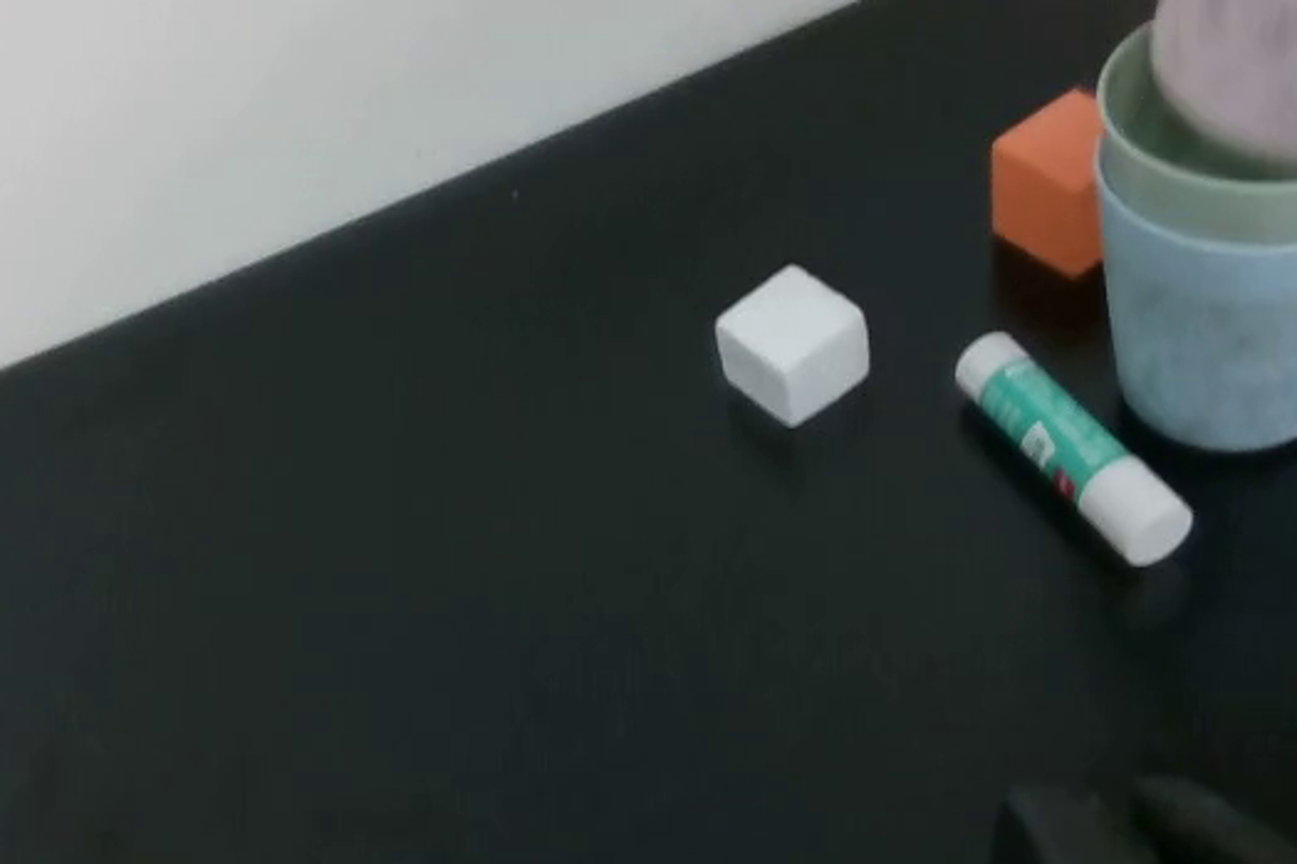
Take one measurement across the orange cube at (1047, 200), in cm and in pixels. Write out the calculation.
True size ≈ 5.1 cm
Edge pixels: (1047, 107), (1047, 263)
Apparent size = 263 − 107 = 156 px
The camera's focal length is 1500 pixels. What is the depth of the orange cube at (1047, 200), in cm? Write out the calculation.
Distance = focal length × true size ÷ apparent size = 1500 × 5.1 ÷ 156 = 49.0 cm
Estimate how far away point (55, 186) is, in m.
0.582
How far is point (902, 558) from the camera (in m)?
0.441
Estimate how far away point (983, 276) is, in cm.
51.4
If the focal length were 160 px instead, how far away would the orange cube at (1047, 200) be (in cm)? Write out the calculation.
Distance = focal length × true size ÷ apparent size = 160 × 5.1 ÷ 156 = 5.2 cm
